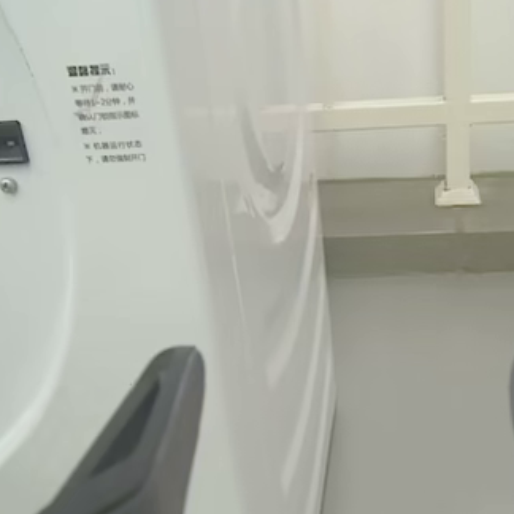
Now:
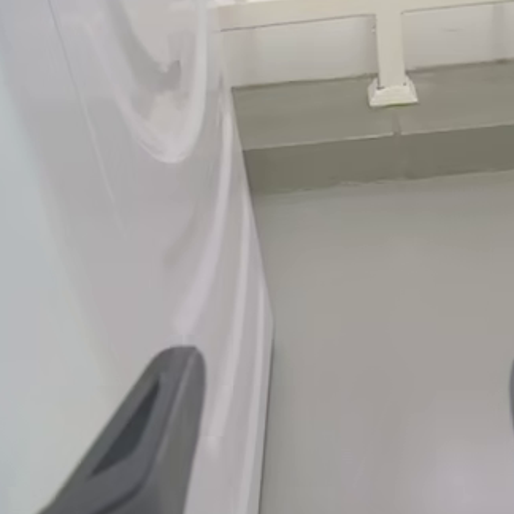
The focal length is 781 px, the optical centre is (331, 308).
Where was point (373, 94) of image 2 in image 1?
[440, 194]
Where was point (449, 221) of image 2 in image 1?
[504, 313]
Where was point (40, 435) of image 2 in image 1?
hidden
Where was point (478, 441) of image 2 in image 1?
out of view
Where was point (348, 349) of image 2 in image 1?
[404, 421]
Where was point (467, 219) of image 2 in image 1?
out of view
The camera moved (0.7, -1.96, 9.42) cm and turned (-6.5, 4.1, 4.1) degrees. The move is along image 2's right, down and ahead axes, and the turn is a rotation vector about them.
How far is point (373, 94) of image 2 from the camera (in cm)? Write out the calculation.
Same point in image 1: (440, 194)
Lens distortion: small
Corrected for the turn = (440, 194) rotated by (6.5, -4.1, -4.1) degrees = (374, 97)
Disparity in y = 97 - 94 = 3 px, too small to triangulate
Depth ≈ 118.0 cm
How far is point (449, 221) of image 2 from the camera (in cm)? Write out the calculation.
Same point in image 1: (504, 313)
Lens distortion: small
Corrected for the turn = (504, 313) rotated by (6.5, -4.1, -4.1) degrees = (444, 214)
Disparity in y = 214 - 221 = -7 px, too small to triangulate
Depth ≈ 103.0 cm
